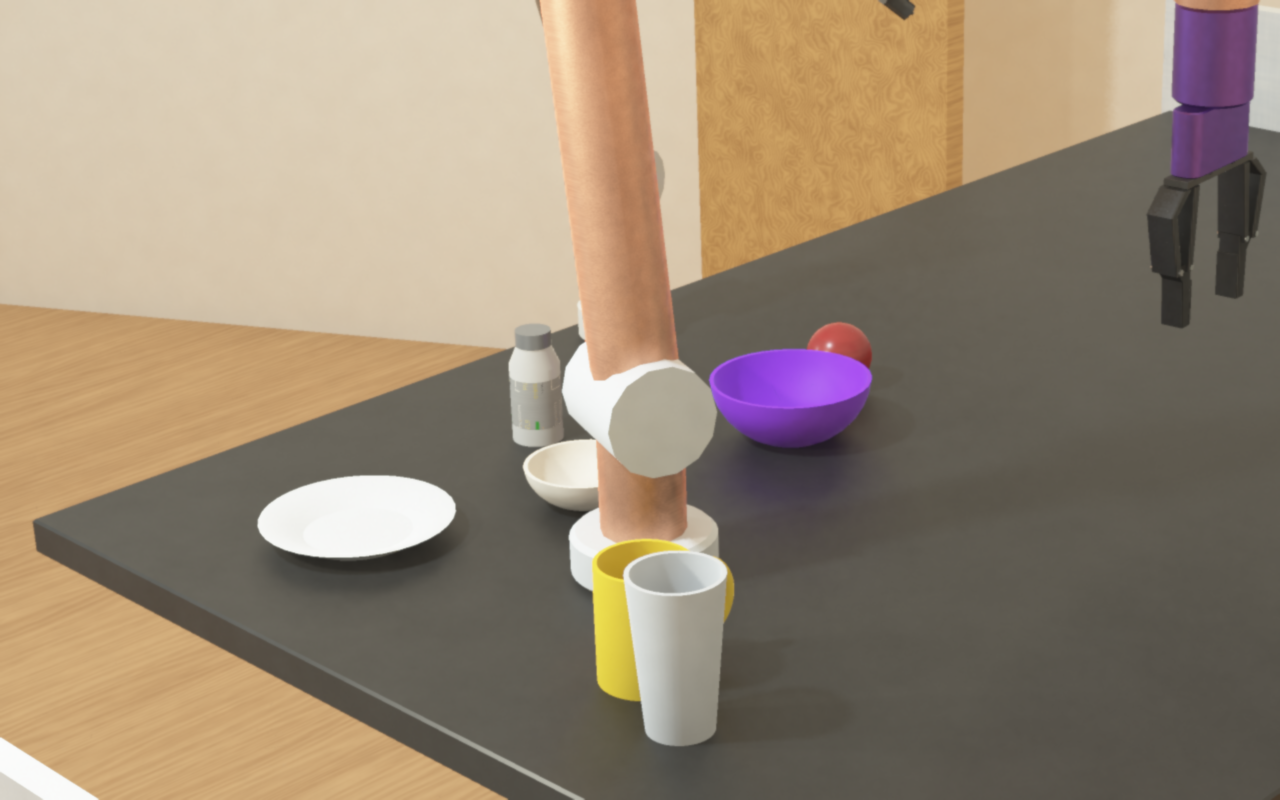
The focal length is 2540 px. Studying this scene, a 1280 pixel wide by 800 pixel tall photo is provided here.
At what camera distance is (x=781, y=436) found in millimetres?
2058

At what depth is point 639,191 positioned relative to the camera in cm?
174.3

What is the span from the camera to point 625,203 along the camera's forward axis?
5.712 feet

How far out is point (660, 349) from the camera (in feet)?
5.877

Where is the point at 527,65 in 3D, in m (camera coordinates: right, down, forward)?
(-0.196, -0.583, 4.433)

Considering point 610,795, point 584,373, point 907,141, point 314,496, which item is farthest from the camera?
point 907,141

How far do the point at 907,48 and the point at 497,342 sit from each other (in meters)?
1.246

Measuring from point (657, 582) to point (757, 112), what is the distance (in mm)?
2351

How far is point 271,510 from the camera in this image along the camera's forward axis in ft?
6.464

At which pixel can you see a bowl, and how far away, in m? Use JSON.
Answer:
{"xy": [790, 389], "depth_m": 2.157}

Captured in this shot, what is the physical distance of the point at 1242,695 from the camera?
1.674 metres

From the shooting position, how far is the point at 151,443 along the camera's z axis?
4.292m

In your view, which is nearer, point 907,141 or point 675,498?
point 675,498

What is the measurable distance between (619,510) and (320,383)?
9.012 ft

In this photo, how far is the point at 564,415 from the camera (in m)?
2.173

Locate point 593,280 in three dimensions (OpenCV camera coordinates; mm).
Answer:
(-32, -83, 1769)

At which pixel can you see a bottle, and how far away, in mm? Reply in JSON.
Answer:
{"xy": [535, 388], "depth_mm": 2092}

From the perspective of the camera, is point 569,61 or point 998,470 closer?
point 569,61

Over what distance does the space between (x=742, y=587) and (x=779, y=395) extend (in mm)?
338
